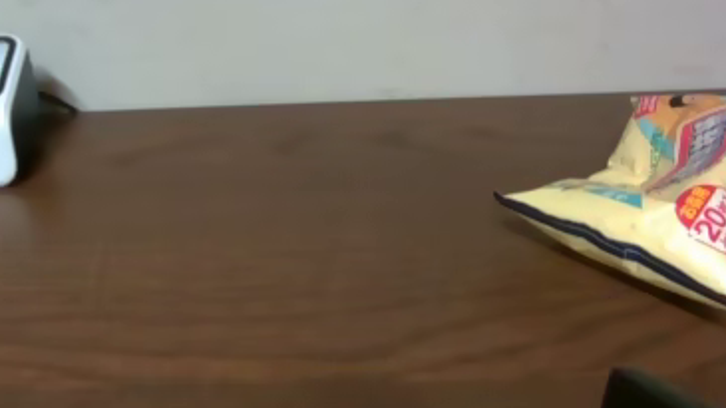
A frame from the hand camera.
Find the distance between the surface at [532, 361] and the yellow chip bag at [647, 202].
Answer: Somewhere around 4.3 inches.
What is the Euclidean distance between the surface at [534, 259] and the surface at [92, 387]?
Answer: I get 10.6 inches.
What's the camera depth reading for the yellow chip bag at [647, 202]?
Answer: Looks like 14.9 inches.
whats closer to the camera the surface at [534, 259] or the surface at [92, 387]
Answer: the surface at [92, 387]
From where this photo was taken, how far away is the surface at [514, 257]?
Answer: 16.5 inches from the camera.
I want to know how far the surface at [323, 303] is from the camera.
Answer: 14.6 inches.
